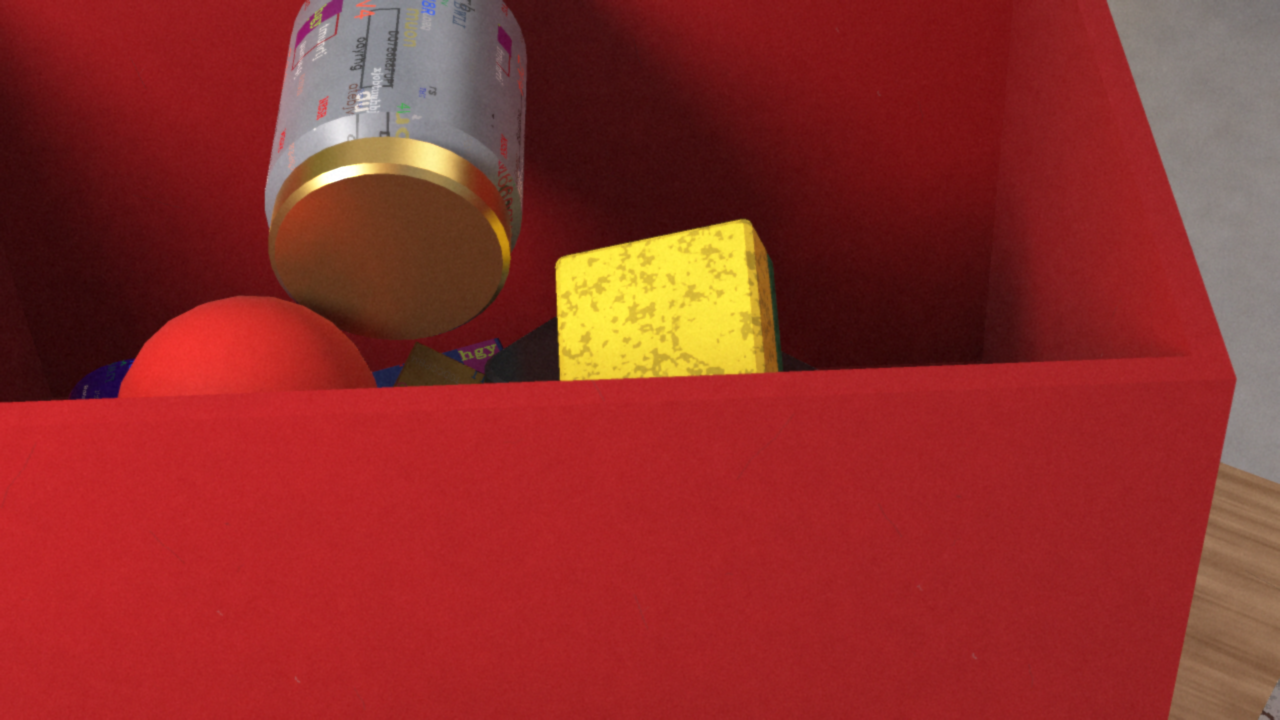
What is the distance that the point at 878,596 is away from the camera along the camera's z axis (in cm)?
48.4

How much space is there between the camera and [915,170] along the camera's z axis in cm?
71.0

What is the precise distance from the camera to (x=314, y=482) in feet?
1.501

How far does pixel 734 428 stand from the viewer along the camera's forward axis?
1.466 feet

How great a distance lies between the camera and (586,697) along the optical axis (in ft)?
1.671

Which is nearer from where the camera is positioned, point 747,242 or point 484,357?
point 747,242

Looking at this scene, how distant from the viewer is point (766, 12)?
26.24 inches

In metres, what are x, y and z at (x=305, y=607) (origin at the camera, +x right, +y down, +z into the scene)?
(-0.082, 0.061, 0.486)

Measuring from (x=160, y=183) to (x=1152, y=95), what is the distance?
6.700 ft

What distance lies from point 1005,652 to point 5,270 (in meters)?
0.415

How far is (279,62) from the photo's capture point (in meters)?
0.679

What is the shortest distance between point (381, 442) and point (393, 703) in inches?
3.66

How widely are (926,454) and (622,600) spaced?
8.5 cm

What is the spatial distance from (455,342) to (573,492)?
1.016 feet

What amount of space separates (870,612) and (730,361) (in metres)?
0.085

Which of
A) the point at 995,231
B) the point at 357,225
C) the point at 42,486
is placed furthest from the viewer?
the point at 995,231

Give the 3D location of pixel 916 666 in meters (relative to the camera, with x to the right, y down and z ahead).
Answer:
(0.070, 0.077, 0.502)

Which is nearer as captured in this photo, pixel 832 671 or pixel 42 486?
pixel 42 486

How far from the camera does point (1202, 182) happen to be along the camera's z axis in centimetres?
241.4

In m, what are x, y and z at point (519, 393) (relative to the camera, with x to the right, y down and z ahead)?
(-0.027, 0.008, 0.446)

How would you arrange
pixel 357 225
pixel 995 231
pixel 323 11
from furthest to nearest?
pixel 995 231
pixel 323 11
pixel 357 225

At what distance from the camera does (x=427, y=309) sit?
0.570m
